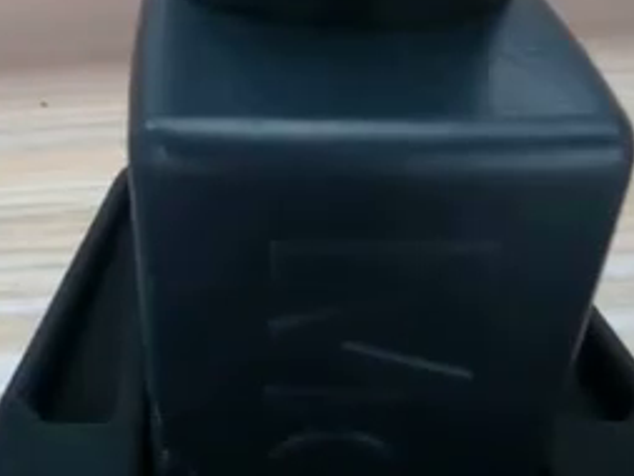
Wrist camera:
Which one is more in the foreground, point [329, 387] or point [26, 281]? Looking at point [329, 387] and point [26, 281], the camera sits closer to point [329, 387].
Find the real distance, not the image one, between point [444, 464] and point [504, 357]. The straight-line distance between point [444, 464] and point [504, 357] is 13 millimeters.
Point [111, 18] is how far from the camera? Seen from the camera, point [111, 18] lies at a depth of 332 millimeters.
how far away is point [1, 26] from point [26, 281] The distance of point [26, 281] from point [1, 26] is about 180 millimeters.
